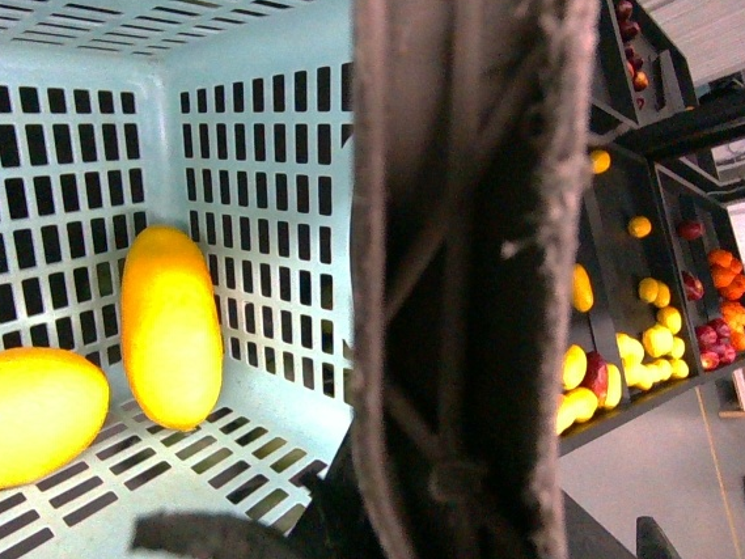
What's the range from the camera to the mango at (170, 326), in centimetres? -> About 27 centimetres from the camera.
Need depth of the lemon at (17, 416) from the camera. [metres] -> Approximately 0.23 metres.
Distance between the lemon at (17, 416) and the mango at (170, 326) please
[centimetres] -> Close to 8 centimetres.
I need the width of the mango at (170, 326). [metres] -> Approximately 0.05 metres.
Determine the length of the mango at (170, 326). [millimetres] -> 113 millimetres end to end.
